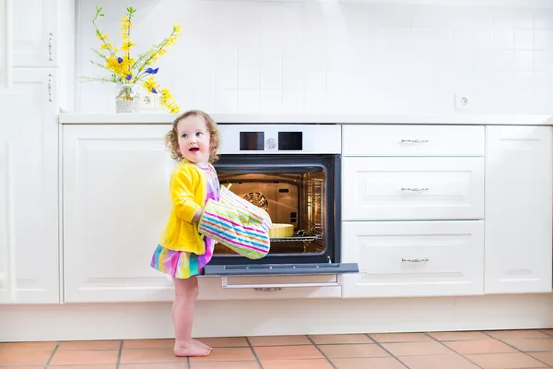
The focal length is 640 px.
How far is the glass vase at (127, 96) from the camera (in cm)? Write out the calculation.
Edge pixels: (127, 83), (127, 113)
True size ≈ 11.9 cm
Size in pixels = 113 − 83 = 30 px
Distance from the camera = focal length × true size ÷ size in pixels = 640 × 11.9 ÷ 30 = 253.9 cm
